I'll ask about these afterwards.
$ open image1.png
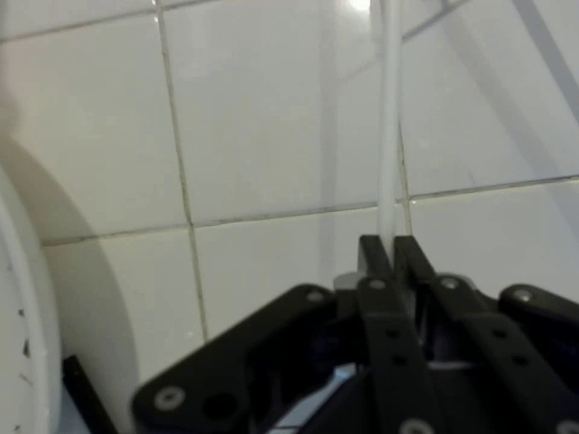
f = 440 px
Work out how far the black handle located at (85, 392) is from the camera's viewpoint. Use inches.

9.6

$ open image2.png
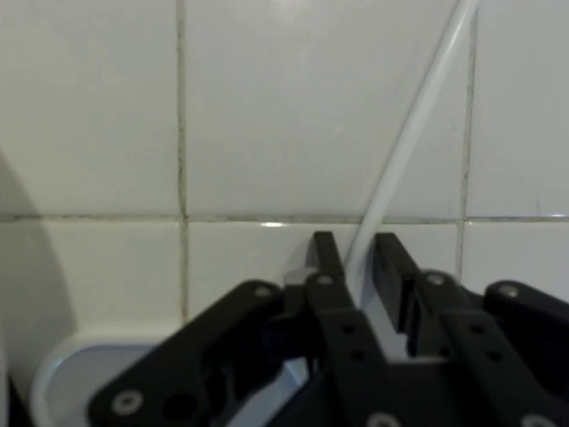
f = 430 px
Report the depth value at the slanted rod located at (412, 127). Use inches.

7.1

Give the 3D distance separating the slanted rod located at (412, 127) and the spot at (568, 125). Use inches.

2.6

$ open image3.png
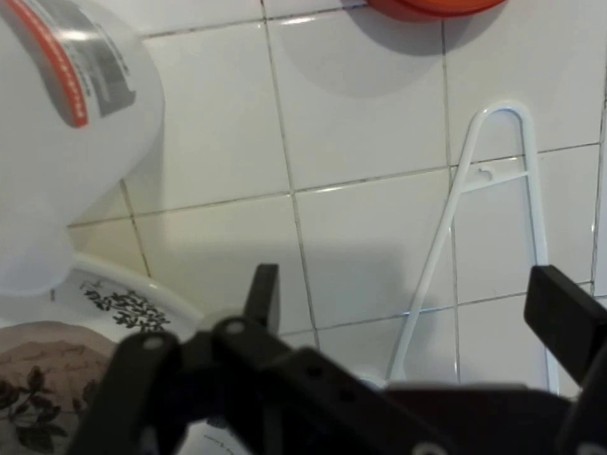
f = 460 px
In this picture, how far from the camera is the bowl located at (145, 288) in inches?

11.0

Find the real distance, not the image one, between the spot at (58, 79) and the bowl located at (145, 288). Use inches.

5.8

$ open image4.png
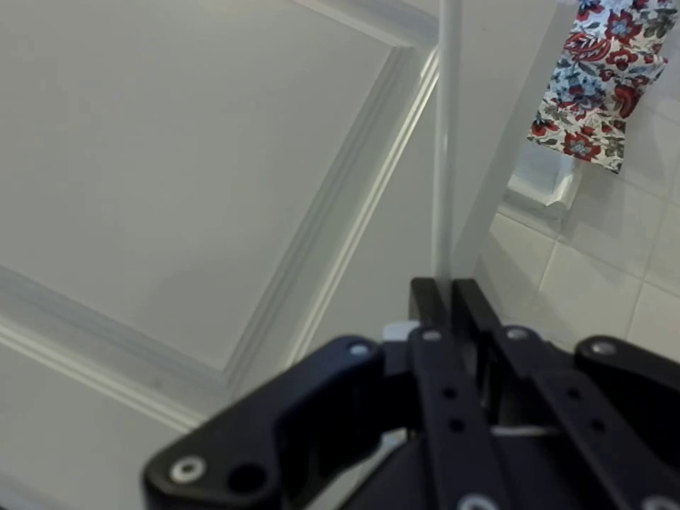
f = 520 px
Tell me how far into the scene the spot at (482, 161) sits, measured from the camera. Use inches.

11.1

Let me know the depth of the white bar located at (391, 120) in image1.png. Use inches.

7.1

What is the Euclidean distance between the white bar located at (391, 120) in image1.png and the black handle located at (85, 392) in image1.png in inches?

8.4

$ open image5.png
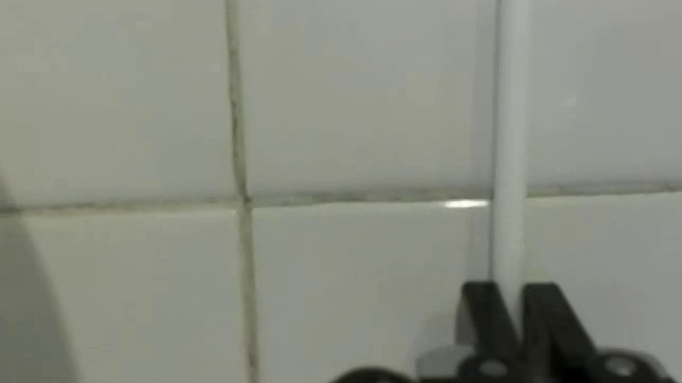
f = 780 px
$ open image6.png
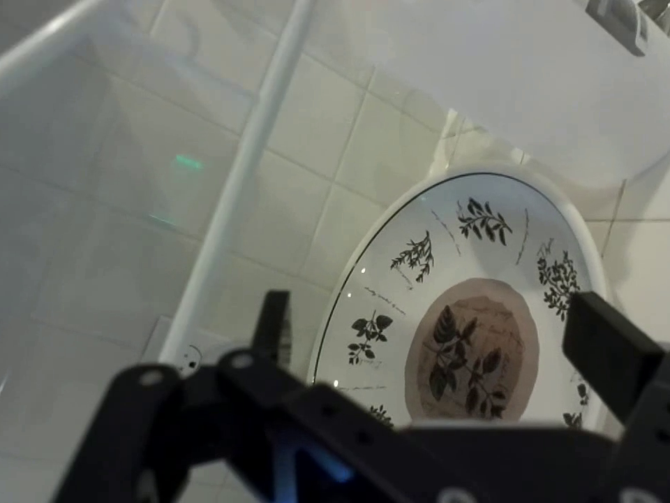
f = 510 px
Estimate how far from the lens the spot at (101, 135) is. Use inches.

18.3

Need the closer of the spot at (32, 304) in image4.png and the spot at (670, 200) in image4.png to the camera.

spot at (32, 304) in image4.png

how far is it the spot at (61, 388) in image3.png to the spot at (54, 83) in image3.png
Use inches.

10.9

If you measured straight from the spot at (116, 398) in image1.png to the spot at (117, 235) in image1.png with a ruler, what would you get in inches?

3.7

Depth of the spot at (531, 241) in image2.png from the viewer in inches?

7.5

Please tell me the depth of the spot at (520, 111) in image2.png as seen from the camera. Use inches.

7.2

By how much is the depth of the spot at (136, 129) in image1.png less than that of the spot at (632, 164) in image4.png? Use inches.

15.8

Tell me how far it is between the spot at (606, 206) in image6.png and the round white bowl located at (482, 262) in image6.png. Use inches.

4.5

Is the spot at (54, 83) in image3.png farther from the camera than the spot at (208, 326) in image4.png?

No.

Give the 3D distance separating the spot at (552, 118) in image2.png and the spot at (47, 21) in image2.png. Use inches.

8.2

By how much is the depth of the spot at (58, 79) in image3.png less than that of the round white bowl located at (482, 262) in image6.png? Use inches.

12.3

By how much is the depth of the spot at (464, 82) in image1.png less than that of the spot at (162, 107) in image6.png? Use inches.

10.8

